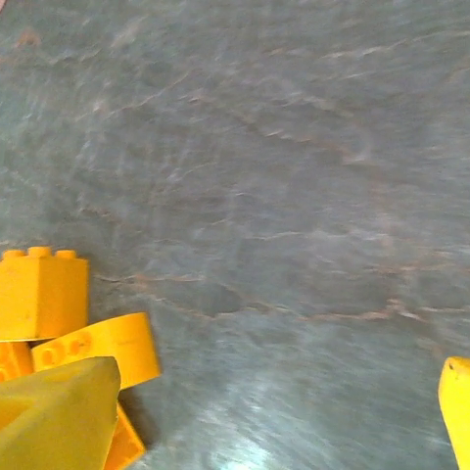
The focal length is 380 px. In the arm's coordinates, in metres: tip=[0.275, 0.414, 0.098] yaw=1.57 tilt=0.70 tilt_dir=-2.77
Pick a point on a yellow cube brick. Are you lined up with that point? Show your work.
Yellow cube brick: at (36, 289)
Going straight down, the gripper lands at: (332, 345)
Offset right in the image: about -0.127 m
Offset up in the image: about 0.024 m
Image right, in the arm's axes = (cos(yaw), sin(yaw)) = (cos(1.57), sin(1.57)) = (0.001, 1.000)
Image up, in the arm's axes = (-sin(yaw), cos(yaw)) = (-1.000, 0.001)
Move = offset right * image right + offset up * image up = -0.127 * (0.001, 1.000) + 0.024 * (-1.000, 0.001) = (-0.024, -0.127) m
New position = tip + move = (0.275, 0.414) + (-0.024, -0.127) = (0.251, 0.287) m
Distance to move = sqrt((-0.024)^2 + (-0.127)^2) = 0.129 m
Lined up (within 0.02 m)? 0.129 >= 0.02, so no
